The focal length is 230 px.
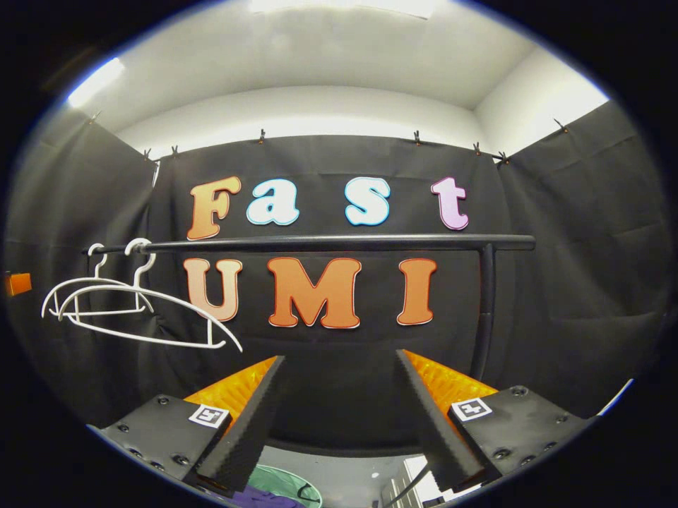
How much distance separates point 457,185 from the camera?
1.066m

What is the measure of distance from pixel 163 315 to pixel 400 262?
1285mm

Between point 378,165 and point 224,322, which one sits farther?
point 378,165

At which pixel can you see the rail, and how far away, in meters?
[332,244], 0.224 meters

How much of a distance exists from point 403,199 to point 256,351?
1061 mm

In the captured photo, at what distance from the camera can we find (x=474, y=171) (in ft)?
3.582

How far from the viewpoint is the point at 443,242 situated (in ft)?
0.676

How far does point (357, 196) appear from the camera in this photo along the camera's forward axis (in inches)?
41.11

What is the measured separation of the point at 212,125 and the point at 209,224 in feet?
3.626

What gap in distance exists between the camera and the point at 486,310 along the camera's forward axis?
18.6cm

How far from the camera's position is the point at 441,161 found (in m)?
1.106

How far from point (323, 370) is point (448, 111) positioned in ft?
7.639

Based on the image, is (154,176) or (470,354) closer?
(470,354)

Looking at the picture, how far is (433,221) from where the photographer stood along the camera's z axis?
100.6 centimetres

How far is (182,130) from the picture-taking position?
1313 mm

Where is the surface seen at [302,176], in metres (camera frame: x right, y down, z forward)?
(-0.186, -0.458, 1.091)

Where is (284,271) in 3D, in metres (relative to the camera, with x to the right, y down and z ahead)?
(-0.234, 0.083, 0.941)
